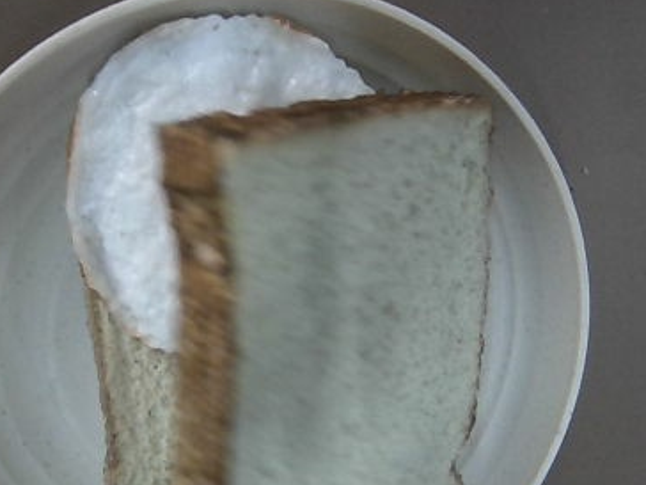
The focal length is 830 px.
From the camera, how far is point (416, 45) in centimeters? Digits only.
Answer: 22
what's the real distance point (27, 68) to point (405, 31)
I need it in centimeters. Digits only.
Answer: 10
How far would I have to move to get from point (329, 443) to point (354, 45) in a straight line in centimeters? Digits only.
Answer: 11
What's the distance from my viewpoint to point (354, 45) in centimeters? Digits only.
Answer: 23
Quick one: depth of point (405, 31) in centimeters? Digits only.
Answer: 22
Any idea how far point (217, 354) is from point (416, 45) in centimeters? Digits only.
Answer: 10
From this vantage point, how far off is point (329, 443) in centimeters? Digits only.
Answer: 20
